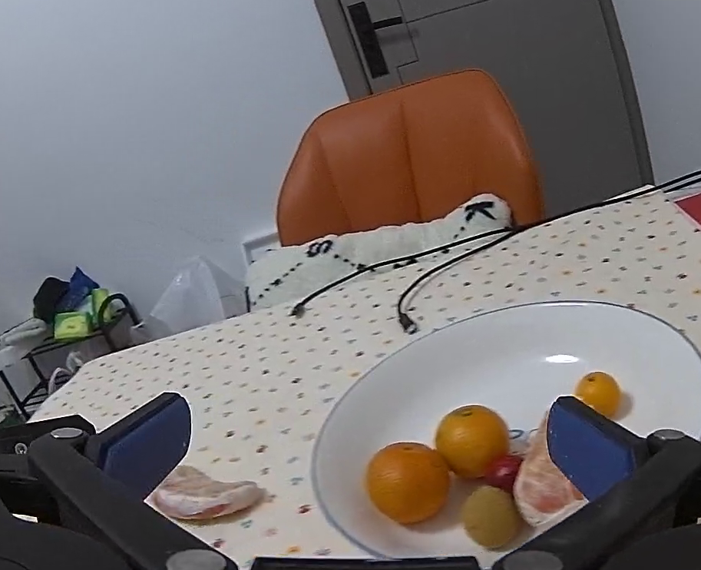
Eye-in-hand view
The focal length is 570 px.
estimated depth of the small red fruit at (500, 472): 25 cm
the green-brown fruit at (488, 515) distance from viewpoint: 23 cm
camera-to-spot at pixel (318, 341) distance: 52 cm
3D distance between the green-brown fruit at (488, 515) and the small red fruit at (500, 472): 3 cm
